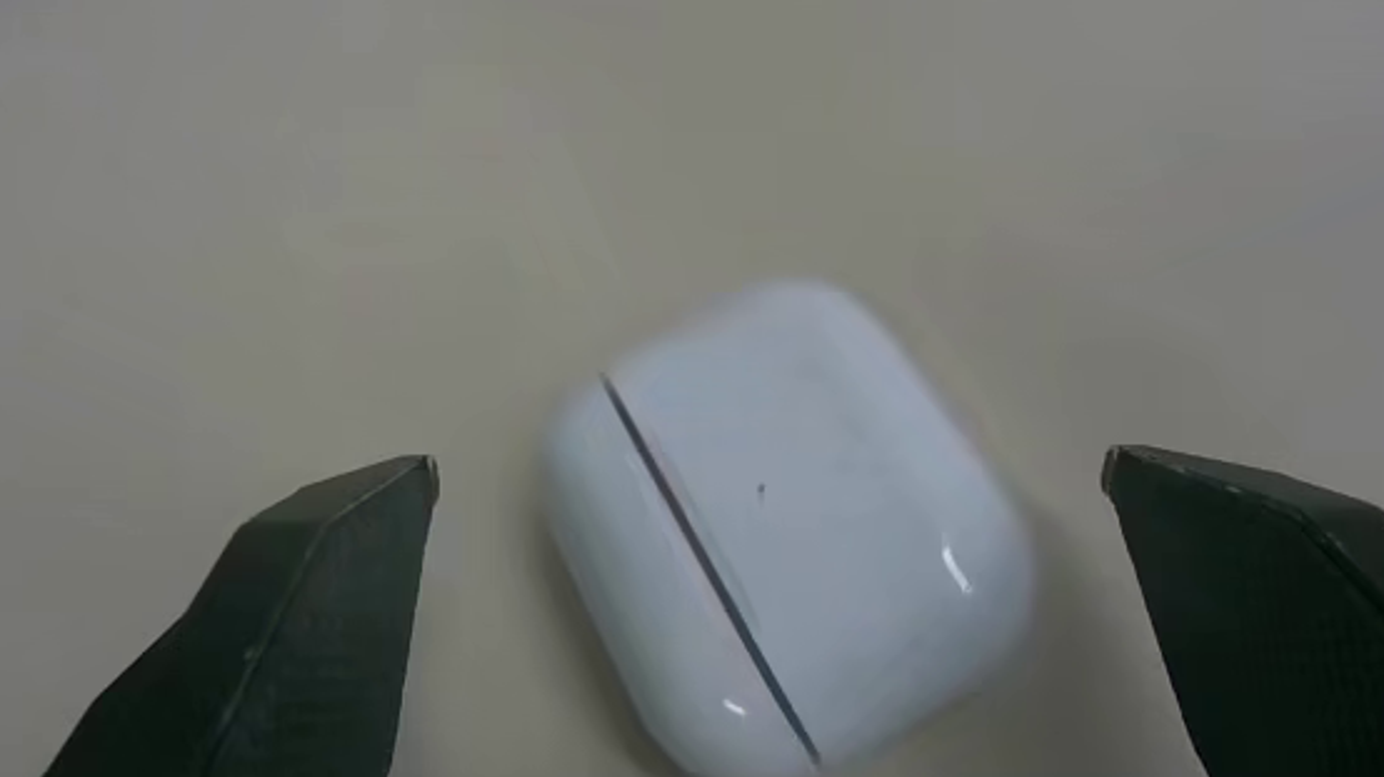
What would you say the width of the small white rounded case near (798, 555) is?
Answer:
4 cm
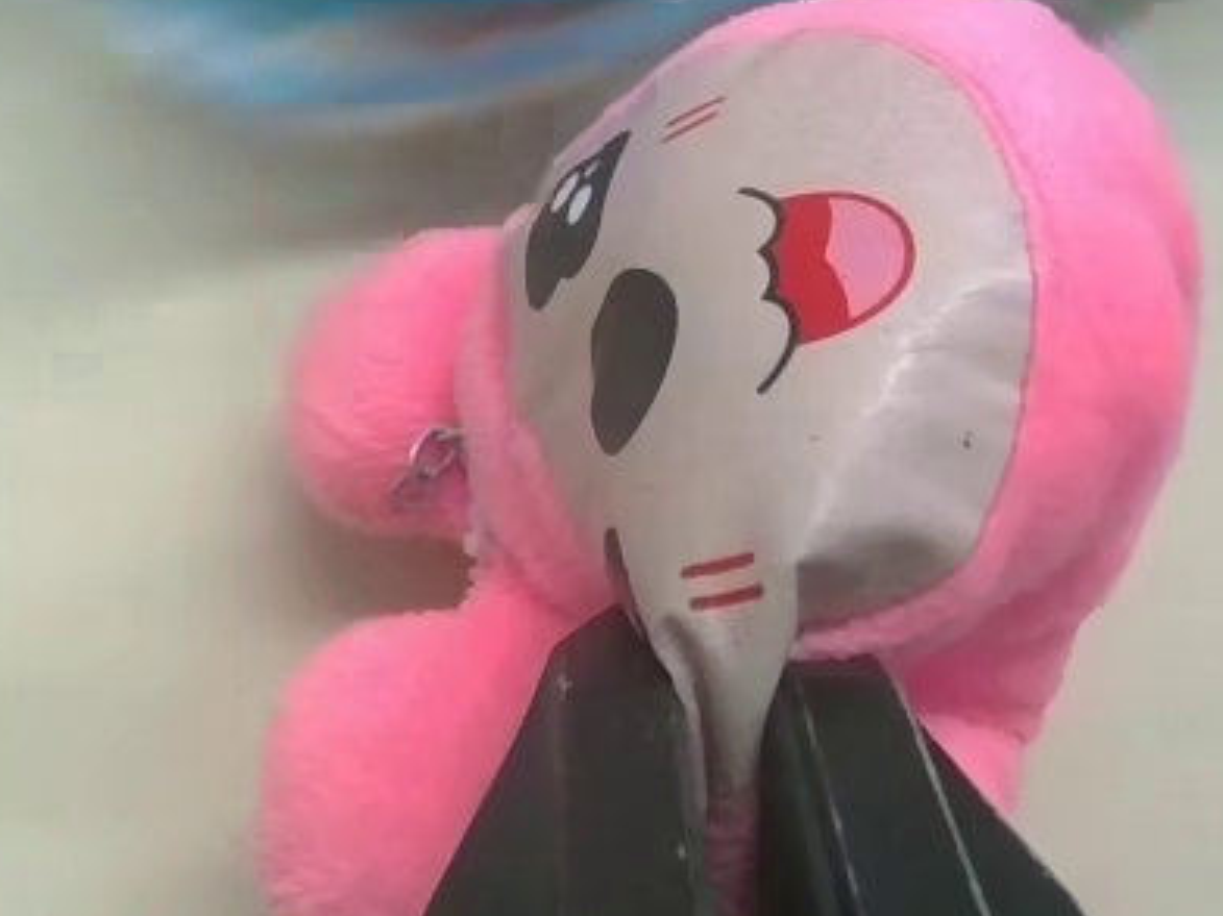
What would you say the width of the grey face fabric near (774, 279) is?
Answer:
4 cm
